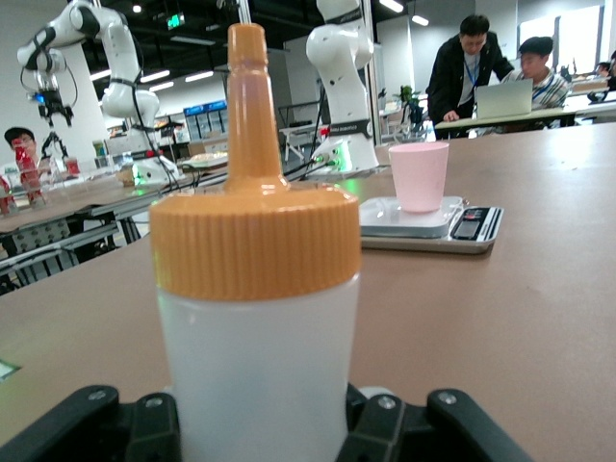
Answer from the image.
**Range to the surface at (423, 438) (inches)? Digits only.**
3.8

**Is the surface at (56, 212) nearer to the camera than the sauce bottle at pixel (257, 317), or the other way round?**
sauce bottle at pixel (257, 317)

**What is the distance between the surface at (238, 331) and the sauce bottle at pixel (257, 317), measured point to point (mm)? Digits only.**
5

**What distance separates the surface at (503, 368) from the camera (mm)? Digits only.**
252

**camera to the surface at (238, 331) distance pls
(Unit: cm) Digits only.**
7.4

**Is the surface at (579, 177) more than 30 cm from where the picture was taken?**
Yes.

